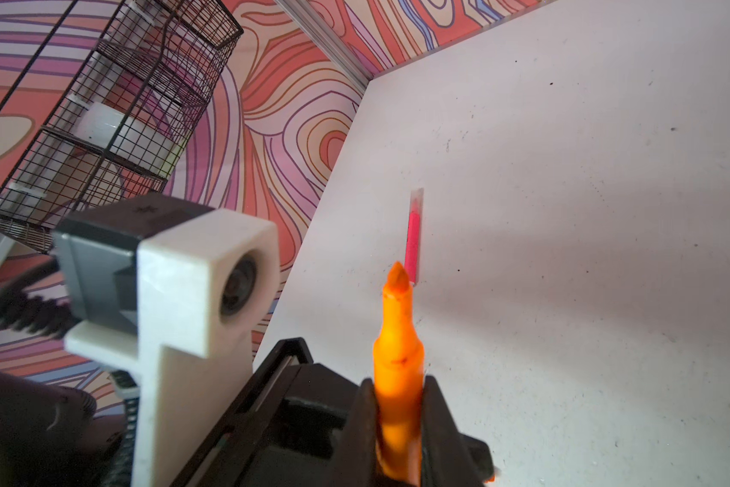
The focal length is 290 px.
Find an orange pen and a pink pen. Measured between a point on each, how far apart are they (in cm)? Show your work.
Orange pen: pixel (398, 346), depth ≈ 7.8 cm
Pink pen: pixel (415, 212), depth ≈ 40.7 cm
Gap in the image plane ≈ 5.8 cm
Depth gap = 40.7 − 7.8 = 32.9 cm
Distance = √(gap in the image plane² + depth gap²) = √(5.8² + 32.9²) = 33.4 cm
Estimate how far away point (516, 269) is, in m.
0.292
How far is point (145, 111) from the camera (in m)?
0.451
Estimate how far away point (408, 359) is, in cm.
7.8
